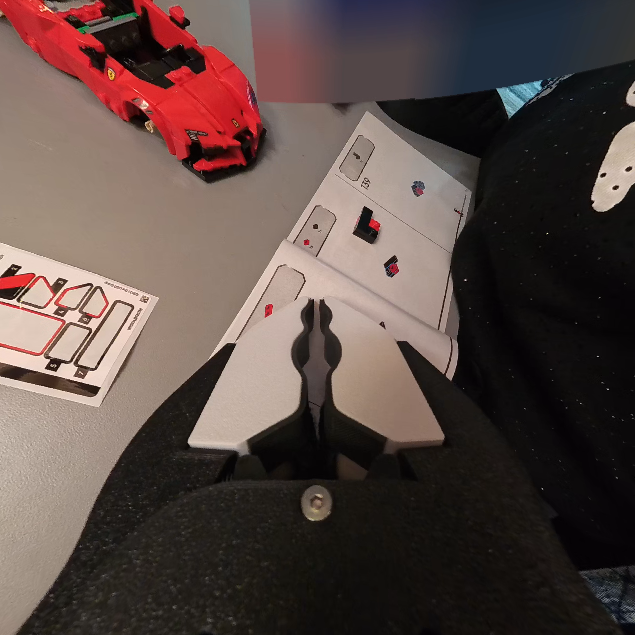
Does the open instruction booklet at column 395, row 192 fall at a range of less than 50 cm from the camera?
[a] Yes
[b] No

[a]

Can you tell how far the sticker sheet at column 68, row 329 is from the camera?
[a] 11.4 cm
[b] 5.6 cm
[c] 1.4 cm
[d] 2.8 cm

[a]

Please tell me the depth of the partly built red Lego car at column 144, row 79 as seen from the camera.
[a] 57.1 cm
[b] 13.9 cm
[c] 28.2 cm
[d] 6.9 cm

[b]

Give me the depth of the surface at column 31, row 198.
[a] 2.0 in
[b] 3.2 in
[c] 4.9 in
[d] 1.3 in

[c]

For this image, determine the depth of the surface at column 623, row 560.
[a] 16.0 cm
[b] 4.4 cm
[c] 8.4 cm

[a]

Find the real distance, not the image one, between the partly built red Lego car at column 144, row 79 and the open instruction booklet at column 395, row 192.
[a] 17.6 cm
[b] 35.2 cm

[a]

